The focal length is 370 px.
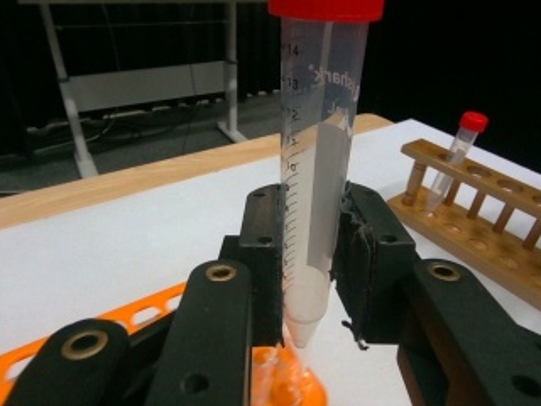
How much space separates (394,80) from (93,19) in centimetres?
134.5

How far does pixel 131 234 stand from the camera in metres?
0.373

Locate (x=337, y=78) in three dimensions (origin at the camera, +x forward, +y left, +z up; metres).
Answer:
(0.067, -0.012, 0.023)

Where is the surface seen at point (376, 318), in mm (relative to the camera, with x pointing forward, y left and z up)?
(80, -23, -25)

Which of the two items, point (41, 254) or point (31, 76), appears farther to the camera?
point (31, 76)

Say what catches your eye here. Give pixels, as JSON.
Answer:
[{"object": "clear conical tube", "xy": [315, 159]}]

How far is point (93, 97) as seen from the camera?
5.261 feet

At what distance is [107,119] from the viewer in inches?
81.52

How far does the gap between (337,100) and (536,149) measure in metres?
1.170

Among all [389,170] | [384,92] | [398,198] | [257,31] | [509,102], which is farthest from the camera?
[257,31]

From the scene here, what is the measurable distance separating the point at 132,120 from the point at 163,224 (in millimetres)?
1914

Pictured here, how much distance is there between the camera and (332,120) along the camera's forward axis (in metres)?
0.071

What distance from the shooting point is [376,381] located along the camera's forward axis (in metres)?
0.256

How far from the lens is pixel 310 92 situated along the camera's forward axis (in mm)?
68

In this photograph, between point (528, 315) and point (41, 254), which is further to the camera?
point (41, 254)

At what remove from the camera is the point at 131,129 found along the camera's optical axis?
2029 mm

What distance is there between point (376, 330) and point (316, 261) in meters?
0.022

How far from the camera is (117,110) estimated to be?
211.9 cm
